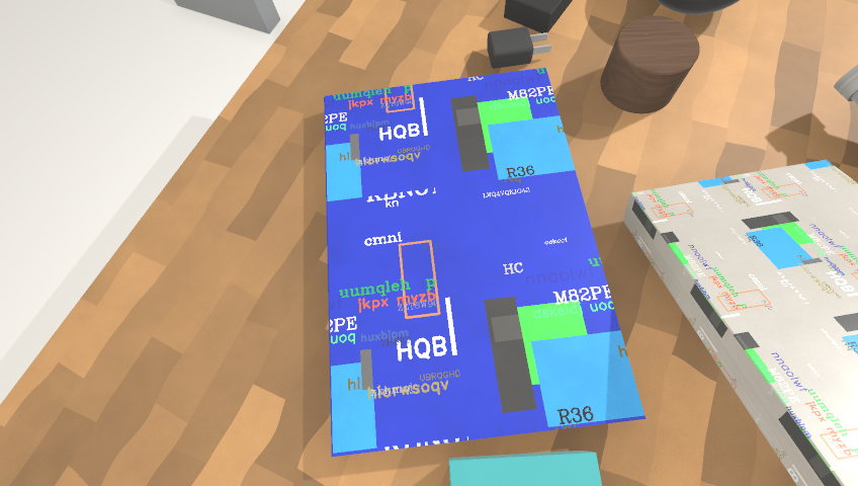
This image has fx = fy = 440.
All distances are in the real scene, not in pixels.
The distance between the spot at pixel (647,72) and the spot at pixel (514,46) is 3.9 in.
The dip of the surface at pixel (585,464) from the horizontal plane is 0°.
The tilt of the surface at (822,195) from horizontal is 22°.
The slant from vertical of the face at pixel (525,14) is 0°.
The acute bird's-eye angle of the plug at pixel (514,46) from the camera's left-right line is 7°.
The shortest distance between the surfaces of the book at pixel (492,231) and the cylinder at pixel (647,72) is 1.7 in.
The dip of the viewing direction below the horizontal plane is 67°.
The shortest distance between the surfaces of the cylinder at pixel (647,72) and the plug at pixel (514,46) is 1.7 in.
